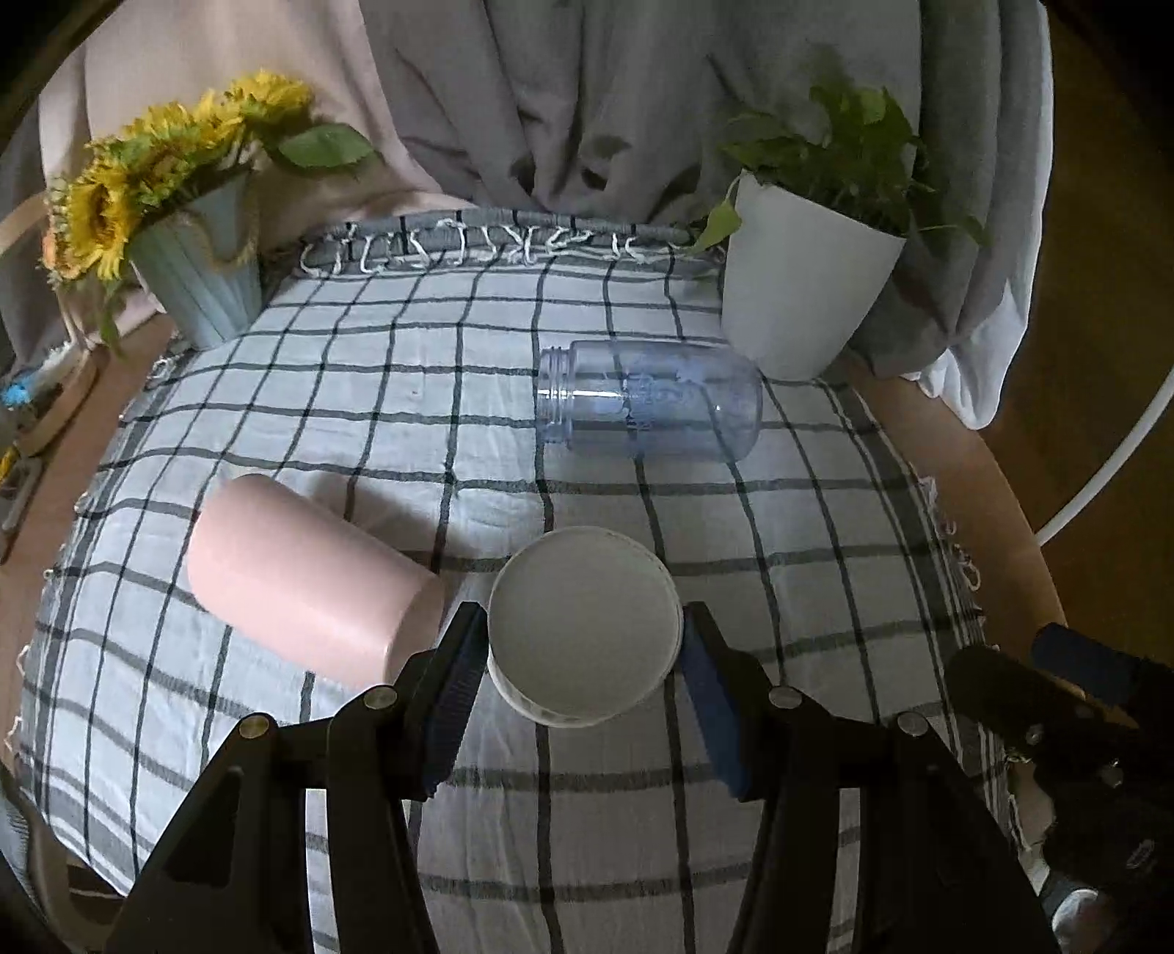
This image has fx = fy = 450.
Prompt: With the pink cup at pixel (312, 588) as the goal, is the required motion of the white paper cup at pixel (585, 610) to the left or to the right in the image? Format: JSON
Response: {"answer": "left"}

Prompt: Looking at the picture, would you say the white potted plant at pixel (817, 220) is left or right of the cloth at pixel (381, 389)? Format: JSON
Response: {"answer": "right"}

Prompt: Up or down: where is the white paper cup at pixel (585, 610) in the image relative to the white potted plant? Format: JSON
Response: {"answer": "down"}

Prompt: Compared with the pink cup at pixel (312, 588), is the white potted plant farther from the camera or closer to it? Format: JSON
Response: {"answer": "farther"}

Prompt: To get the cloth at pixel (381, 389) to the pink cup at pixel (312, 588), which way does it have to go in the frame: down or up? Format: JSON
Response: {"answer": "down"}

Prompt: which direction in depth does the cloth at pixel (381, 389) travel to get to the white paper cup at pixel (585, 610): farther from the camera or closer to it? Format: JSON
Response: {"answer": "closer"}

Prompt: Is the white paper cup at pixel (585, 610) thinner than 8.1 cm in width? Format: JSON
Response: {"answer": true}

